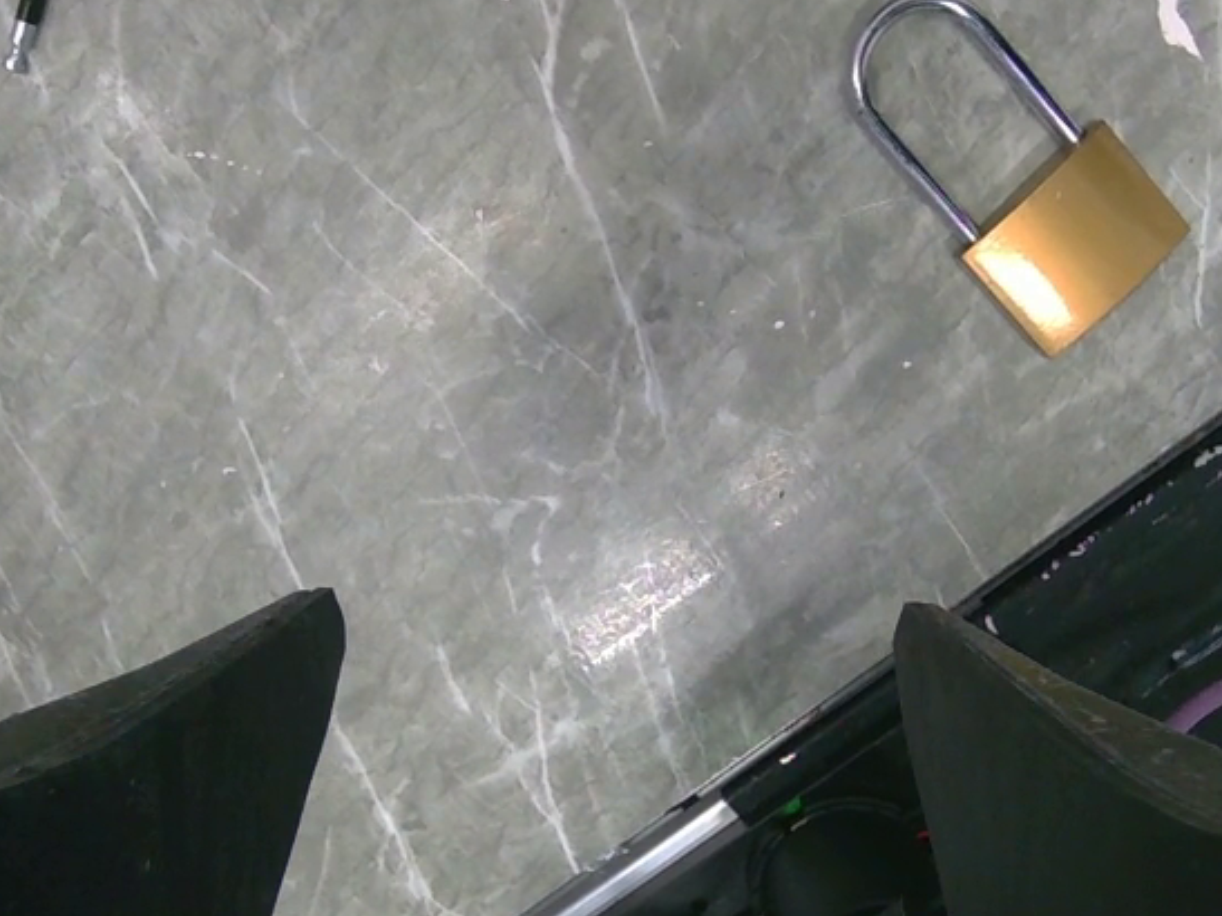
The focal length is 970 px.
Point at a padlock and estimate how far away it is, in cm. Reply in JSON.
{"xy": [1089, 231], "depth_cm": 28.9}
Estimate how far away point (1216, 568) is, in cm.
34.0
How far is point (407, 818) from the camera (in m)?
0.35
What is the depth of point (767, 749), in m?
0.35
